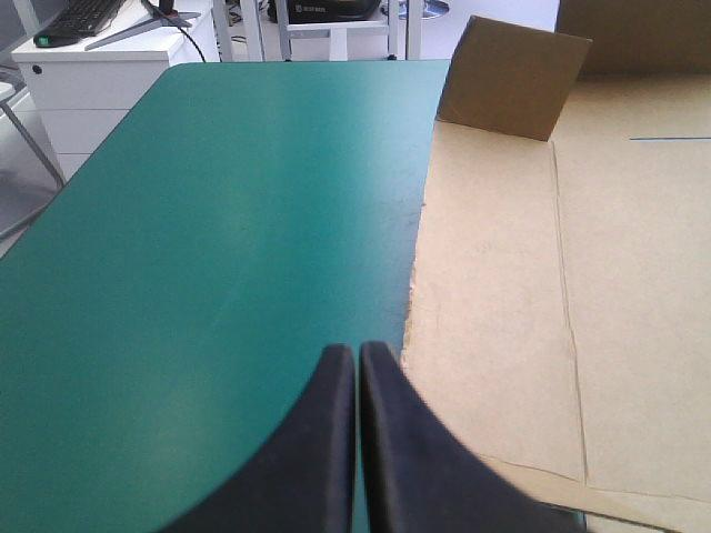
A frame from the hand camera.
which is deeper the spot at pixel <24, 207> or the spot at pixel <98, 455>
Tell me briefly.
Looks like the spot at pixel <24, 207>.
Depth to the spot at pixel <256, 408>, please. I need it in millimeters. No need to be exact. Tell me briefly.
About 313 mm from the camera.
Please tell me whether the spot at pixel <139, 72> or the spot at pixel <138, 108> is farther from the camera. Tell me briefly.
The spot at pixel <139, 72>, I'd say.
